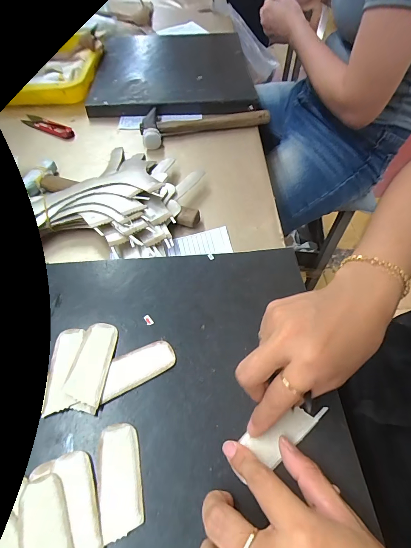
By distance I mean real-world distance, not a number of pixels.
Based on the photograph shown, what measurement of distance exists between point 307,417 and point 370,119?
20.62 inches

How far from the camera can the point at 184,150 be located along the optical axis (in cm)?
48.8

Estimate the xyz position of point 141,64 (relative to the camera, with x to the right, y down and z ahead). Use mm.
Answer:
(-124, -406, 594)

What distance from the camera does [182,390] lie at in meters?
0.262

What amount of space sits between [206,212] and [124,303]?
172 millimetres

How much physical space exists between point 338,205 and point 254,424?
23.64 inches

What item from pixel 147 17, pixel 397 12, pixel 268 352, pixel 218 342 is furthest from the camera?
pixel 147 17

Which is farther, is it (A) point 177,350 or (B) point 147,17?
(B) point 147,17

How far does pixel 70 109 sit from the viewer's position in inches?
21.47

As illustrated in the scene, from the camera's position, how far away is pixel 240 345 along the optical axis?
282mm

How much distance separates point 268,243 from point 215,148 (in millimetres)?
198

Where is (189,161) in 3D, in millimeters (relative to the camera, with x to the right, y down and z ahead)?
(-25, -173, 470)

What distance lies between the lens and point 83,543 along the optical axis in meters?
0.203

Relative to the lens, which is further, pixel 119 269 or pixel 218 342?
pixel 119 269

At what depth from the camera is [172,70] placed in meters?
0.585

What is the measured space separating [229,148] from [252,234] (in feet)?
0.590

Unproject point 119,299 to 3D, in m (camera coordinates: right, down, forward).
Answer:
(-0.087, 0.026, 0.310)

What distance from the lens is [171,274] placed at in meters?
0.326

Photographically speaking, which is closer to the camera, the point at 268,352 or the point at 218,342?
the point at 268,352

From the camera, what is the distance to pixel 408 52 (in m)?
0.453

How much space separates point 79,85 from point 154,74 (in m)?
0.142

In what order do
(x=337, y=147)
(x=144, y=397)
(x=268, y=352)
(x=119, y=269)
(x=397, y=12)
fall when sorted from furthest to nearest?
1. (x=337, y=147)
2. (x=397, y=12)
3. (x=119, y=269)
4. (x=144, y=397)
5. (x=268, y=352)

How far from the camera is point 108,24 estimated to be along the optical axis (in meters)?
0.697
